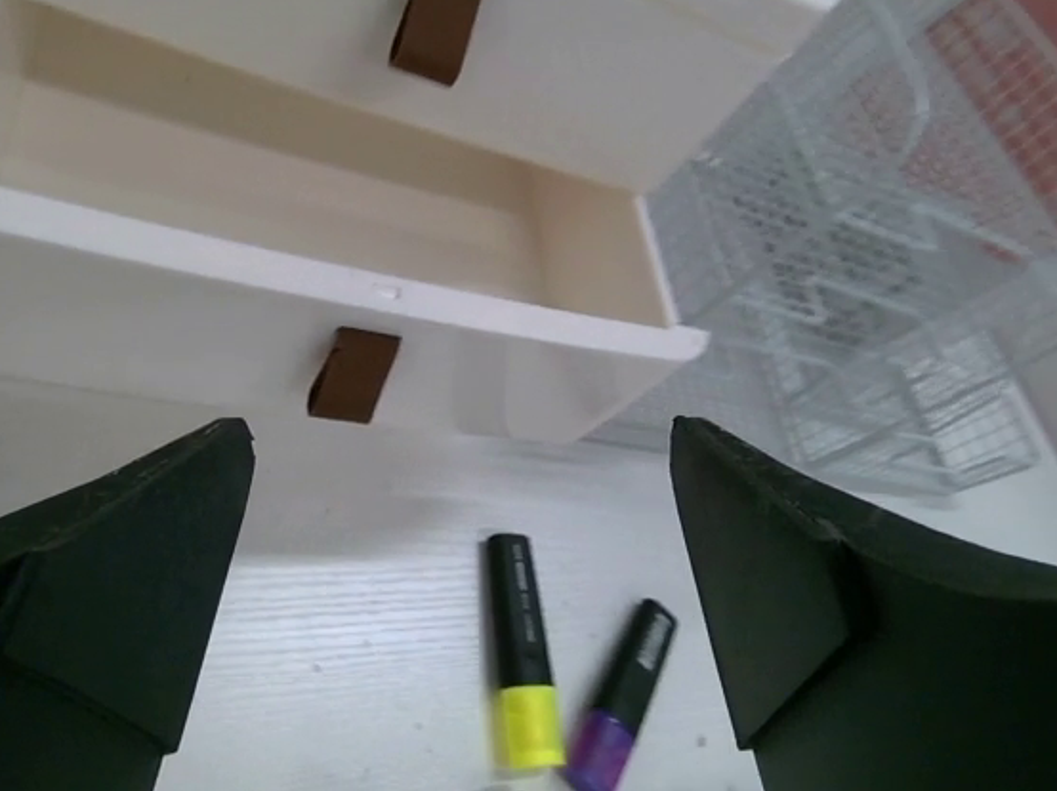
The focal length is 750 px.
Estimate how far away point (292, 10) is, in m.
0.22
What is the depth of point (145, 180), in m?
0.28
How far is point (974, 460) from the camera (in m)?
0.63
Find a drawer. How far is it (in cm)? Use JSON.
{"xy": [121, 265], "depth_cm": 18.9}
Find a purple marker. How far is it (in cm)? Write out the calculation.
Position in the image: (607, 732)
Edges: (597, 690), (645, 709)
Size in pixels = sqrt((645 - 597)^2 + (709 - 690)^2) = 52 px
True size ≈ 2.5 cm
Distance = focal length * true size / size in pixels = 750 * 2.5 / 52 = 36.1 cm
